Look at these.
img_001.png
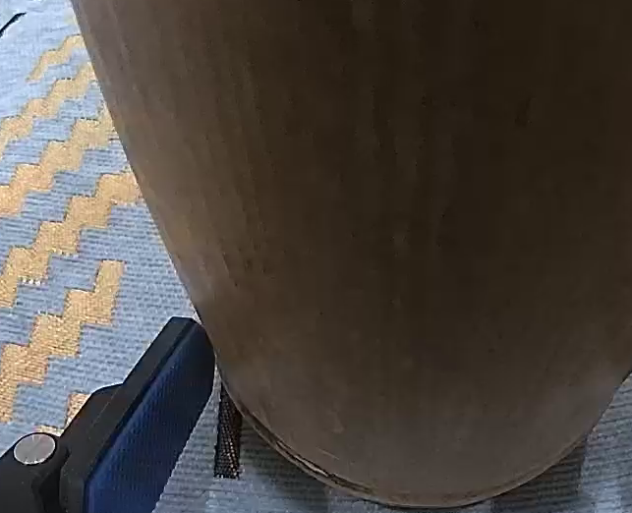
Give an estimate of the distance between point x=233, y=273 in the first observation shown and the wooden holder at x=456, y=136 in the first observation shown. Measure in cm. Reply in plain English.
Point x=233, y=273 in the first observation shown and the wooden holder at x=456, y=136 in the first observation shown sit about 3.6 centimeters from each other.
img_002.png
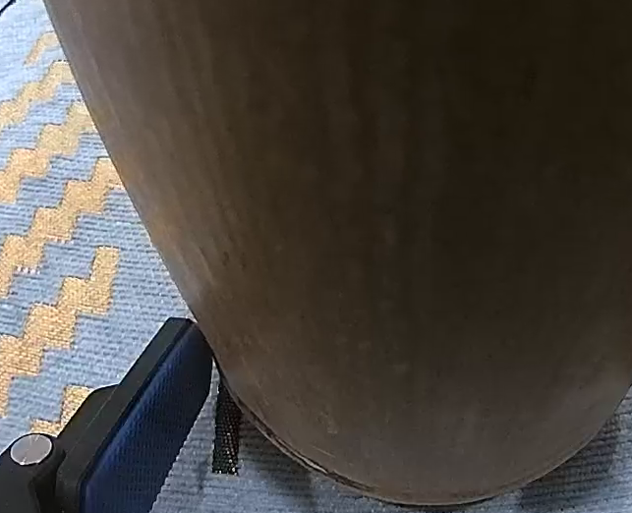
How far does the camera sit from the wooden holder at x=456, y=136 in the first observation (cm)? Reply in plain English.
The wooden holder at x=456, y=136 in the first observation has a depth from the camera of 4.5 centimeters.
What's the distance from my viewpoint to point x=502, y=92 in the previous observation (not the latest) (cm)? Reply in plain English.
Point x=502, y=92 in the previous observation (not the latest) is at a depth of 4.1 centimeters.
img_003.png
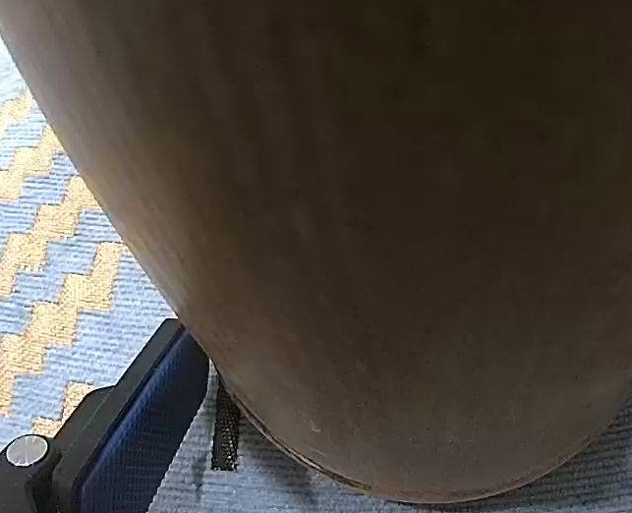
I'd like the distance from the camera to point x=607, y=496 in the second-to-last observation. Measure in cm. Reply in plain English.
The range from the camera to point x=607, y=496 in the second-to-last observation is 11.3 centimeters.
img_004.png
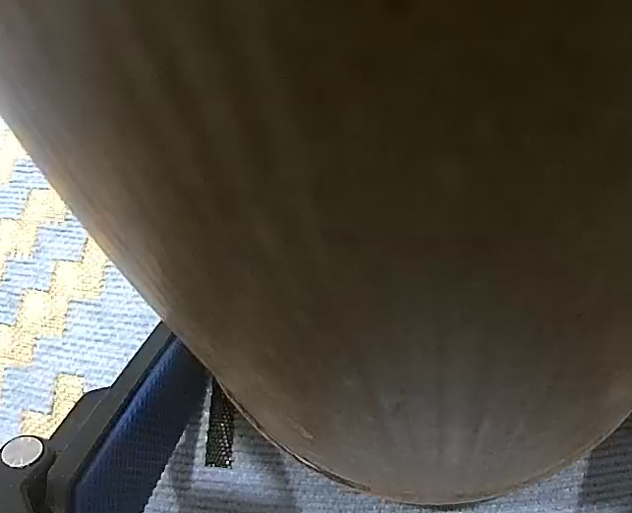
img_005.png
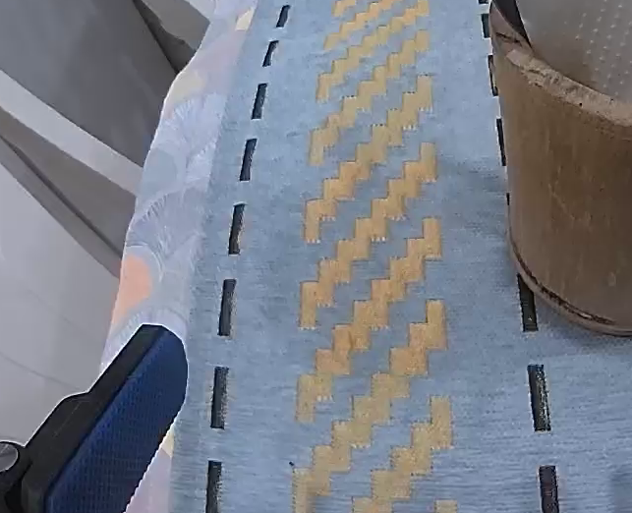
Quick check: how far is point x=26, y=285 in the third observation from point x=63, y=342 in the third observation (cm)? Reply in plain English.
The 3D distance between point x=26, y=285 in the third observation and point x=63, y=342 in the third observation comes to 2.2 centimeters.
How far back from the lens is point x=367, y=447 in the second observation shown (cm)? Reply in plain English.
Looking through the camera, point x=367, y=447 in the second observation shown is about 9.3 centimeters away.
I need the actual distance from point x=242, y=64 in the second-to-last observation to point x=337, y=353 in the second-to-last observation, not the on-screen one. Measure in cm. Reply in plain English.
The real-world distance between point x=242, y=64 in the second-to-last observation and point x=337, y=353 in the second-to-last observation is approximately 3.6 centimeters.
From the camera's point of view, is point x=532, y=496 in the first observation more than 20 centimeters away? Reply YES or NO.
NO.
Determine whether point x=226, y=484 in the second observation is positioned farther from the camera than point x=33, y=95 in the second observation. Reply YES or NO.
NO.
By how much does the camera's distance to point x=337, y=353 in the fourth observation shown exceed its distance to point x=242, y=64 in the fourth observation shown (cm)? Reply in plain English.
The depth gap between point x=242, y=64 in the fourth observation shown and the farther point x=337, y=353 in the fourth observation shown is 2.7 centimeters.
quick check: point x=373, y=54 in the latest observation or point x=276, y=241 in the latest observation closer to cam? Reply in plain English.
Looking at point x=373, y=54 in the latest observation and point x=276, y=241 in the latest observation, what sits nearer the lens is point x=276, y=241 in the latest observation.
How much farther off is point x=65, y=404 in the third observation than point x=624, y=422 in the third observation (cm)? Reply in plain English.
The camera's distance to point x=65, y=404 in the third observation is greater than its distance to point x=624, y=422 in the third observation by 2.0 centimeters.
